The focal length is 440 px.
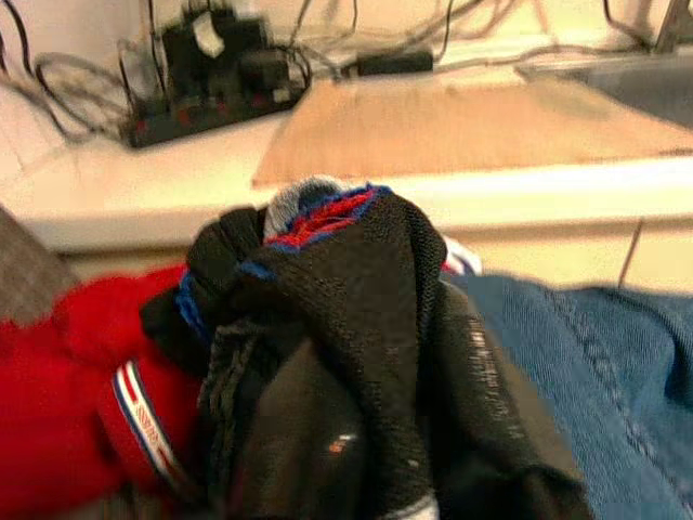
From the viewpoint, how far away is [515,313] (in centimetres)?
16.7

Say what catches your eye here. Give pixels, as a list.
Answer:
- black power strip (201,80)

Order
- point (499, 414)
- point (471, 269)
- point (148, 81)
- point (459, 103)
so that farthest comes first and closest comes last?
point (148, 81), point (459, 103), point (471, 269), point (499, 414)

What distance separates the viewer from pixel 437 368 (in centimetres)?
6.6

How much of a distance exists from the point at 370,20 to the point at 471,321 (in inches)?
34.52

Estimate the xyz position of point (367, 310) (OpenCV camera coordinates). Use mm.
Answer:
(3, 7, 67)

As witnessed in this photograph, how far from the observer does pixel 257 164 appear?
49.5cm

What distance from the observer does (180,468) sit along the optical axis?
16.9cm

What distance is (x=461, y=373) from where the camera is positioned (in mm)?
63

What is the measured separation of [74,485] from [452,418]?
0.20 meters

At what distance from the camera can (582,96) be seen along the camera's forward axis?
0.57 meters

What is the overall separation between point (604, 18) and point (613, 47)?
0.187 ft

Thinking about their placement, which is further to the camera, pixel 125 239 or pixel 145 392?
pixel 125 239

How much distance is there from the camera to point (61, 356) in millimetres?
221

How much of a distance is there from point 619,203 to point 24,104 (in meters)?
0.64

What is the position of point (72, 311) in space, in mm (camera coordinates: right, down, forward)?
(-153, 27, 240)

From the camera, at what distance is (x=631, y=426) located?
14.2cm

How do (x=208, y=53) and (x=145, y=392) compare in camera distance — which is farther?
(x=208, y=53)
